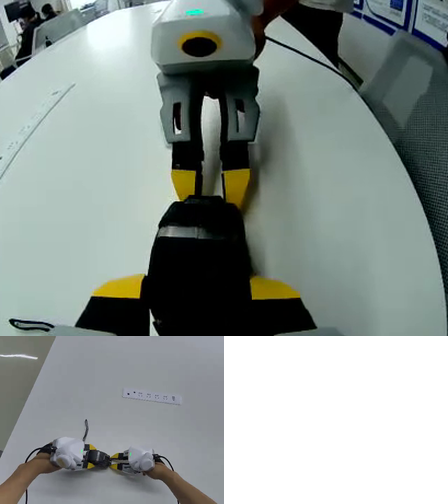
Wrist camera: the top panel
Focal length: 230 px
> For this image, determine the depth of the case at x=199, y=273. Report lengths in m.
Roughly 0.089 m.
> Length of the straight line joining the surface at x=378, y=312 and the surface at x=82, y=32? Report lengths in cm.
Roughly 146.6 cm.
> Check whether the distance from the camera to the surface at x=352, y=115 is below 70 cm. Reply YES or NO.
YES.
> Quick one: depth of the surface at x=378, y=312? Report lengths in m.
Roughly 0.131 m.
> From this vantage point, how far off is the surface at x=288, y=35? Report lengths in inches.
Roughly 23.4 in.
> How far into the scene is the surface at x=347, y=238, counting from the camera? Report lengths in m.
Roughly 0.180 m.
